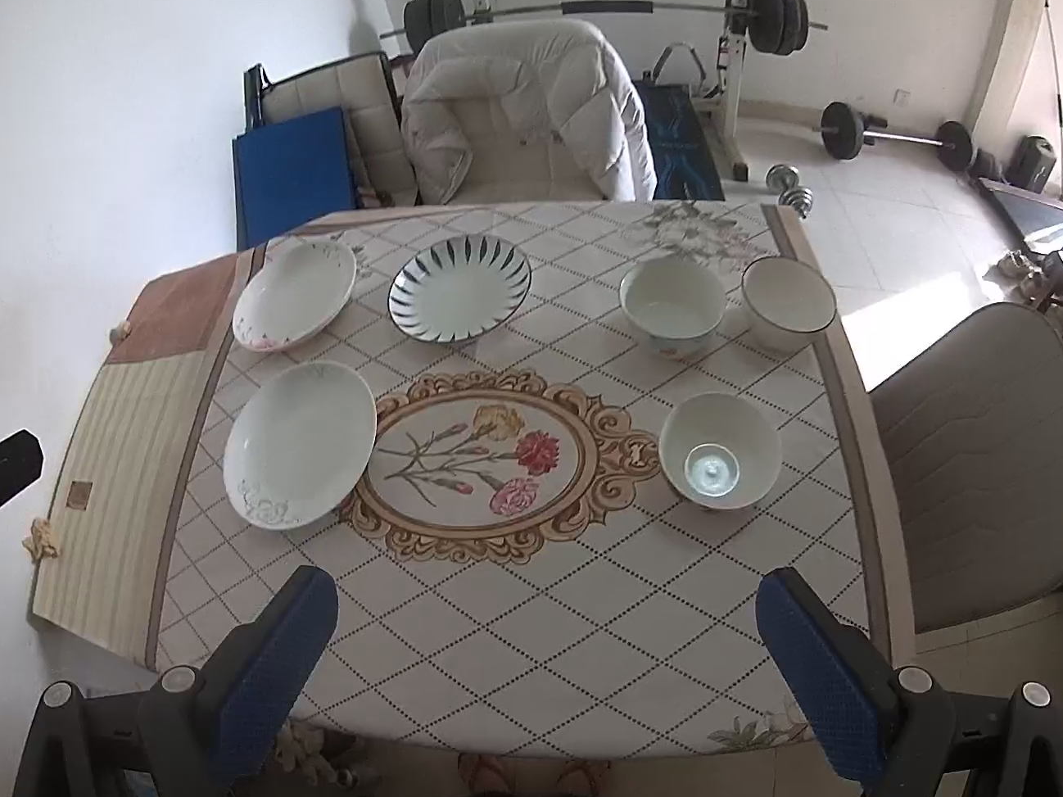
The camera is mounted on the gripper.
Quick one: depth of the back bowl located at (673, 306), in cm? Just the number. 55
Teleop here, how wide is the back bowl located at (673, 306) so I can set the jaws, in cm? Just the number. 11
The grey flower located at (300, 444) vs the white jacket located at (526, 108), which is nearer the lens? grey flower
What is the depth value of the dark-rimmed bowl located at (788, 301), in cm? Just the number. 52
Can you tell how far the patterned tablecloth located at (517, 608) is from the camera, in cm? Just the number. 42
